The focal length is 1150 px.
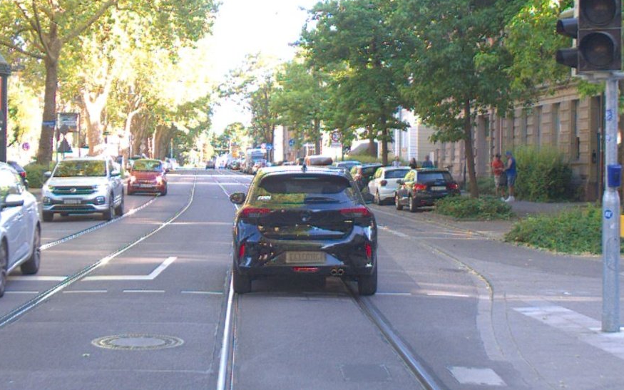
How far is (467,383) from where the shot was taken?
8189 millimetres

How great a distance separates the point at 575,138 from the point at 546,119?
3.11 m

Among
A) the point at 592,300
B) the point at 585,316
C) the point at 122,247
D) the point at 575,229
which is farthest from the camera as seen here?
the point at 575,229

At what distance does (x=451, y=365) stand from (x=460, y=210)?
25177mm

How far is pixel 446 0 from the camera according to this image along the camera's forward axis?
1270 inches

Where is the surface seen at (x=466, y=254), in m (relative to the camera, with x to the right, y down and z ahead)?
(2.59, 0.94, 19.43)

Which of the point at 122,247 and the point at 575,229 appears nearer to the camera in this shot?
the point at 122,247

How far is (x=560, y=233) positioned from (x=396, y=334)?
12.0 metres

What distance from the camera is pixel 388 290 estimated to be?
13.6m

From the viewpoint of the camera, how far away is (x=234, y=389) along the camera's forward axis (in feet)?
26.1

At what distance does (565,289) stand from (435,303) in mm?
2329

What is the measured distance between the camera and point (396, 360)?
8.98 metres

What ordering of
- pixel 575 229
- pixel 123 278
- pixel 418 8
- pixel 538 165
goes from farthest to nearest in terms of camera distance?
pixel 538 165
pixel 418 8
pixel 575 229
pixel 123 278

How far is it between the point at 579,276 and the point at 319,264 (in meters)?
4.86

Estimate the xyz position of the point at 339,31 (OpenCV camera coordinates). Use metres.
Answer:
(1.16, -6.71, 49.49)

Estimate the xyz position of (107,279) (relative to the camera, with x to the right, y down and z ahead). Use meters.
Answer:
(-2.56, 1.00, 14.38)

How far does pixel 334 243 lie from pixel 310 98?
6671 centimetres

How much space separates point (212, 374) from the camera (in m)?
8.20

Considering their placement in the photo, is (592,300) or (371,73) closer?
(592,300)

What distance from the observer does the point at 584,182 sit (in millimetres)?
41332

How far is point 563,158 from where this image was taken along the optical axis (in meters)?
41.4

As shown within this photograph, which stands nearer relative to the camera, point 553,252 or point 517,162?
point 553,252

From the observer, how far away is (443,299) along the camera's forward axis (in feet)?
42.4
